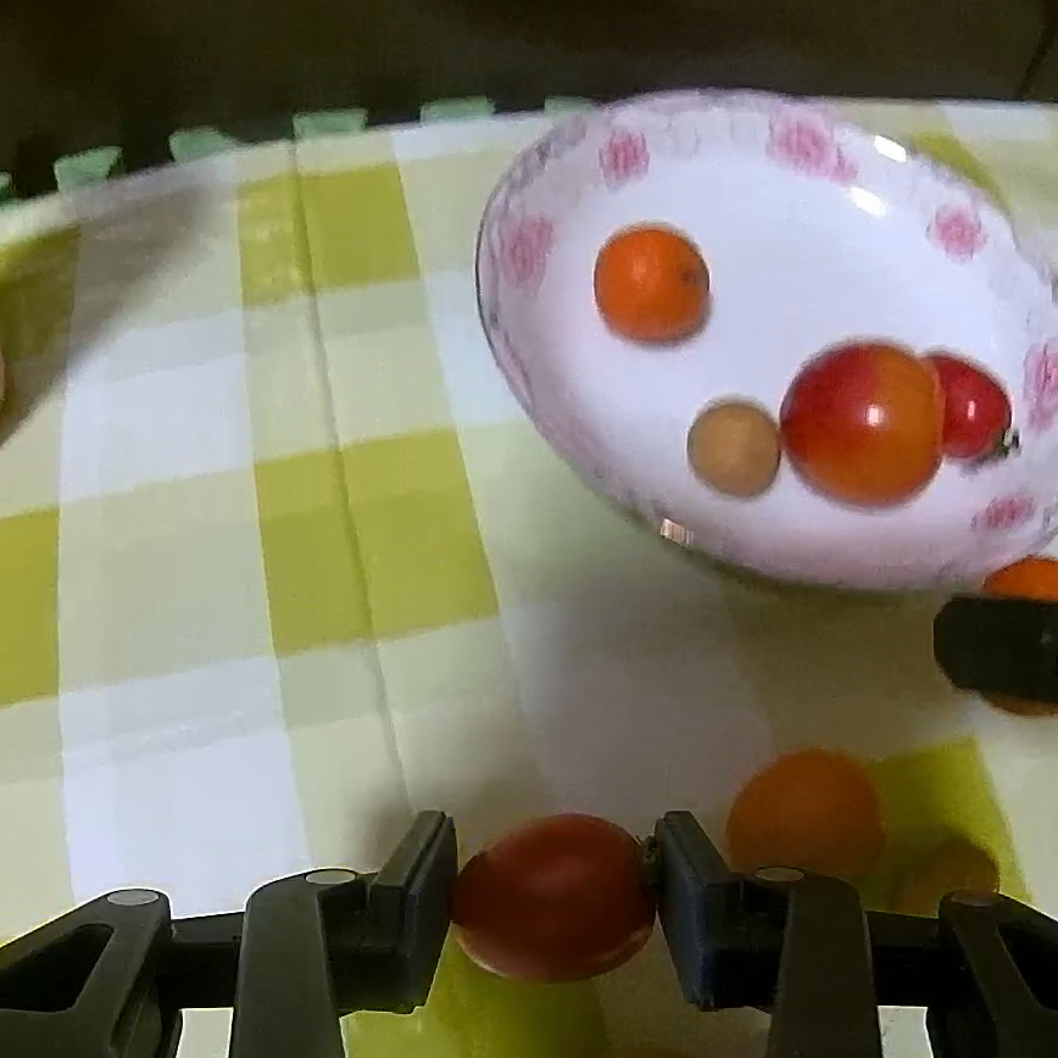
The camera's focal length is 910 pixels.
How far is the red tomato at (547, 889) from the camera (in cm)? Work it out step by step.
Actual size: about 2.6 cm
Edges: (531, 823), (570, 979)
Apparent size = sqrt((570 - 531)^2 + (979 - 823)^2) = 161 px
Depth = focal length * actual size / apparent size = 910 * 2.6 / 161 = 14.7 cm
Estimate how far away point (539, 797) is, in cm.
20.6
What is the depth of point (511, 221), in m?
0.24
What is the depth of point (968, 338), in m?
0.26
